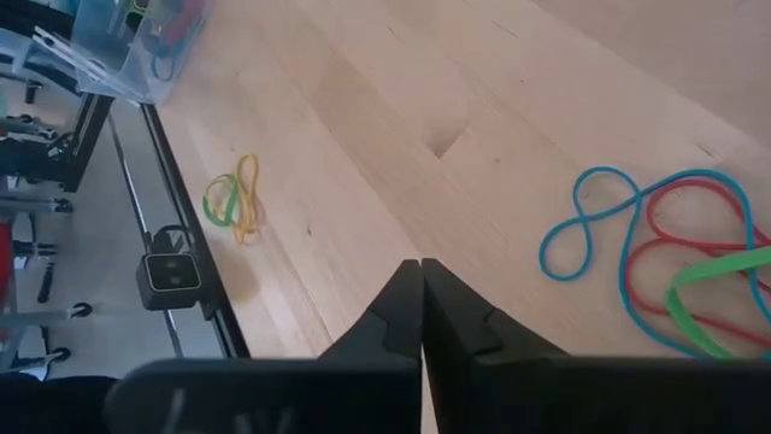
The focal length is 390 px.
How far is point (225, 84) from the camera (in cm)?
40.3
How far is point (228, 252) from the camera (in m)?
0.369
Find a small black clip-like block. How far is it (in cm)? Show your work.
Location: (166, 271)
Edge pixels: (166, 253), (170, 307)
Apparent size = √((170 − 166)² + (307 − 253)²) = 54 px
True size ≈ 5.2 cm
Depth = focal length × true size ÷ apparent size = 390 × 5.2 ÷ 54 = 37.6 cm
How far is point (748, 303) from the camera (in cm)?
14.2
